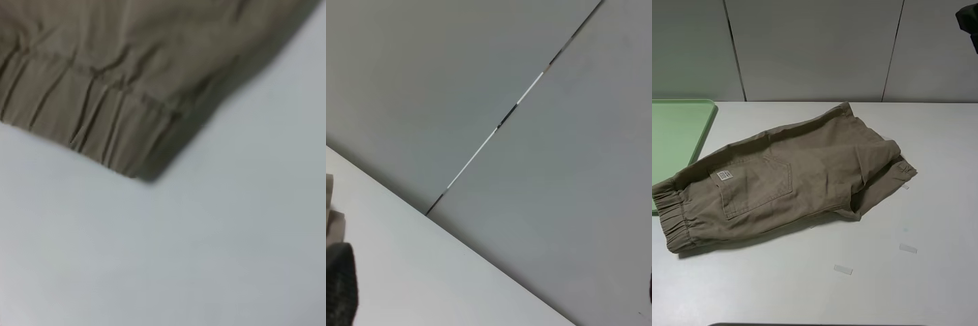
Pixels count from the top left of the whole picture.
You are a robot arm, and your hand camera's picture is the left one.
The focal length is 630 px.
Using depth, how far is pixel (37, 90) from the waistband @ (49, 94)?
0.006 meters
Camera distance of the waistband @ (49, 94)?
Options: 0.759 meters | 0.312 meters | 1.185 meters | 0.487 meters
0.312 meters
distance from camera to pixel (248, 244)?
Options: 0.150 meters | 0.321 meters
0.321 meters
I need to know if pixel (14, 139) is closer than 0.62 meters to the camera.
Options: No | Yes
Yes
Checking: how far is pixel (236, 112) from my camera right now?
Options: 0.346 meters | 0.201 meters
0.346 meters
